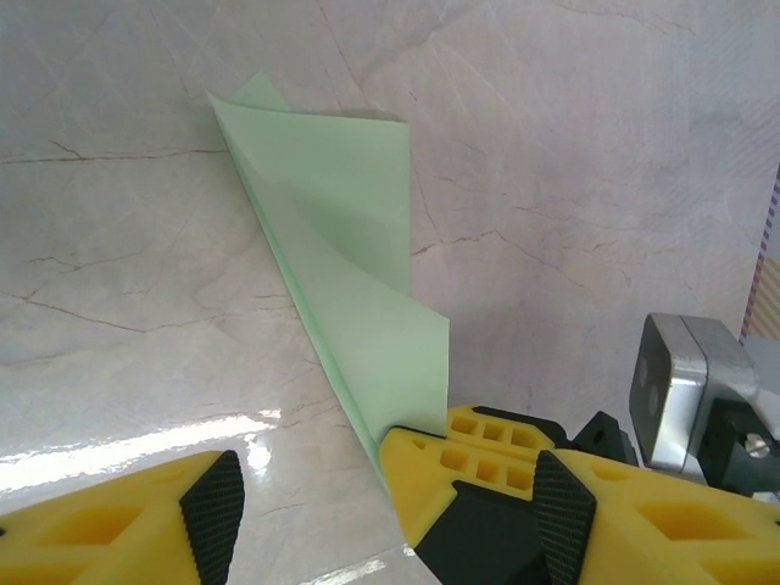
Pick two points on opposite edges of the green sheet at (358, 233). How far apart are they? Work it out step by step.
True size ≈ 12.8 cm
Edge pixels: (308, 114), (444, 433)
Size in pixels = √((444 − 308)² + (433 − 114)²) = 347 px
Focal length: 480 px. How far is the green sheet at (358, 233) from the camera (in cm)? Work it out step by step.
Depth = focal length × true size ÷ size in pixels = 480 × 12.8 ÷ 347 = 17.7 cm
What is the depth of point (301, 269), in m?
0.171
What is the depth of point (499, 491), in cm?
16.0
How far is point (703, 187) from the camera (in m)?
0.365
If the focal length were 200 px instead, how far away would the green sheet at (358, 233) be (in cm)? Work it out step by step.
Depth = focal length × true size ÷ size in pixels = 200 × 12.8 ÷ 347 = 7.4 cm
